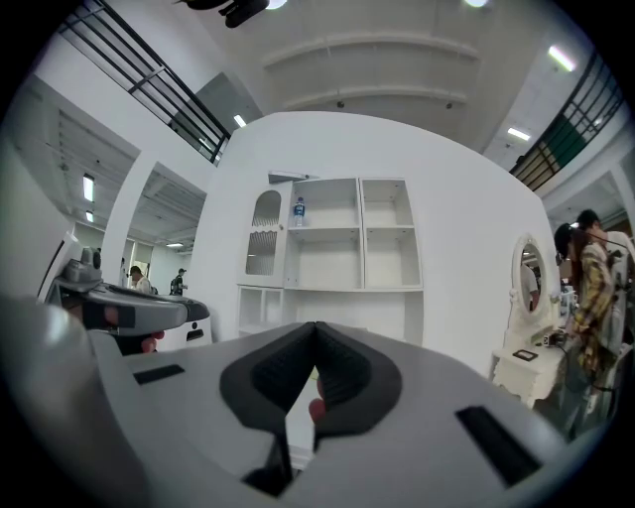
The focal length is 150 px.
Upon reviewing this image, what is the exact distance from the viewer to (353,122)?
4.043 ft

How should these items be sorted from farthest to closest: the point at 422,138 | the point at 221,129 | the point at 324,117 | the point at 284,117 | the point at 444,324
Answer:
the point at 221,129
the point at 284,117
the point at 324,117
the point at 422,138
the point at 444,324

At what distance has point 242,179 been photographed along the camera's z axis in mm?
1349

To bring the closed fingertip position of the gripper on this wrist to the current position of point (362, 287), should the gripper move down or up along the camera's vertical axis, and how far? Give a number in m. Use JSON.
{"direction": "down", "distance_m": 0.110}

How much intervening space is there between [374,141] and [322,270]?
3.963ft

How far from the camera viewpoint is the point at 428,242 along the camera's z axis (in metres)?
0.822

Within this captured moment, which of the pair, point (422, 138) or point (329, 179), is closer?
point (329, 179)

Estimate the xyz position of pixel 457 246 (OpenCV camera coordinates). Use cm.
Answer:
(91.3, -3.6, 77.0)

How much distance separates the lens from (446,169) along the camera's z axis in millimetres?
904

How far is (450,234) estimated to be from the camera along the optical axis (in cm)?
79.6

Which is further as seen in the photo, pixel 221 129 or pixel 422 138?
pixel 221 129

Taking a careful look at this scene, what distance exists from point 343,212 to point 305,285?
1.818 feet

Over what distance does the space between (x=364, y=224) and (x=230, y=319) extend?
1200 millimetres

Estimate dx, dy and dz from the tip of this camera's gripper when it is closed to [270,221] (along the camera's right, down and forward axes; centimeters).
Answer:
(-27.0, -22.7, 72.2)

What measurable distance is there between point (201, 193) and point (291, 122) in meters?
1.445

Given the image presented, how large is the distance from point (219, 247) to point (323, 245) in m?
0.969

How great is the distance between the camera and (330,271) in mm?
943

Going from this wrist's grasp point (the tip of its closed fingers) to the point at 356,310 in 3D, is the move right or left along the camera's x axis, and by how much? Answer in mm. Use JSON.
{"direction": "right", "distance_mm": 241}

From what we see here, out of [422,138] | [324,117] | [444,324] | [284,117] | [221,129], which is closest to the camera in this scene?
[444,324]

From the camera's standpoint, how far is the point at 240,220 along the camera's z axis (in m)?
1.213

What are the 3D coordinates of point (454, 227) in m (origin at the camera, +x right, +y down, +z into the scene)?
(0.923, -0.165, 0.799)

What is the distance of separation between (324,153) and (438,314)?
1.468 m

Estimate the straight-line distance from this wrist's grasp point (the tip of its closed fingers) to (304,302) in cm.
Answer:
88.0

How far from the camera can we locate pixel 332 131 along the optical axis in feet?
4.057

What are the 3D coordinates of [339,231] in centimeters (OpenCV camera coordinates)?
(11.6, -11.1, 80.2)

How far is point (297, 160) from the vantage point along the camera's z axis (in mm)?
1213

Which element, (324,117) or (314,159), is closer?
(314,159)
